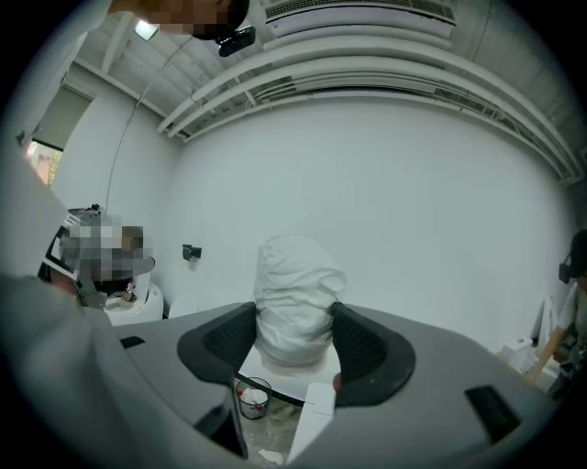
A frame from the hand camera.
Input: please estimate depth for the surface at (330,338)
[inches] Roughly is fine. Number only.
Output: 4
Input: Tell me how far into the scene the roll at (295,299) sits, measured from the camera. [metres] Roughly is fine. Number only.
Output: 0.10
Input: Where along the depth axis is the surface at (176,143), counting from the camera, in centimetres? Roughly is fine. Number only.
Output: 155
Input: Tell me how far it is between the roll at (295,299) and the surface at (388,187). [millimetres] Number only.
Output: 857
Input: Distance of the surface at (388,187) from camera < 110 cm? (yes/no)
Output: yes
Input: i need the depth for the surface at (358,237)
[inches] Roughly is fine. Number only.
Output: 28
